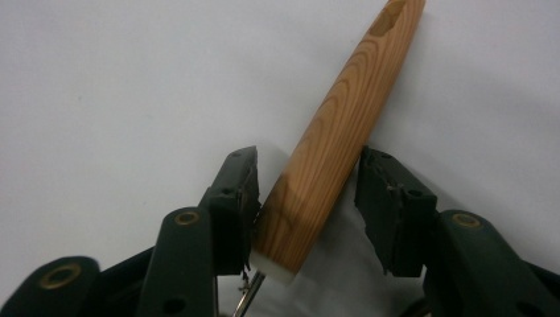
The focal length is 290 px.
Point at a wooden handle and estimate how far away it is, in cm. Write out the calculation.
Position in the image: (300, 201)
Edges: (312, 119), (360, 146)
Span in pixels = sqrt((360 - 312)**2 + (146 - 119)**2) = 55 px
Actual span ~ 1.8 cm
Distance = focal length * actual span / span in pixels = 290 * 1.8 / 55 = 9.5 cm
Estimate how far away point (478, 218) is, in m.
0.068
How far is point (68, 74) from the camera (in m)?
0.163
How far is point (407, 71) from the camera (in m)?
0.122
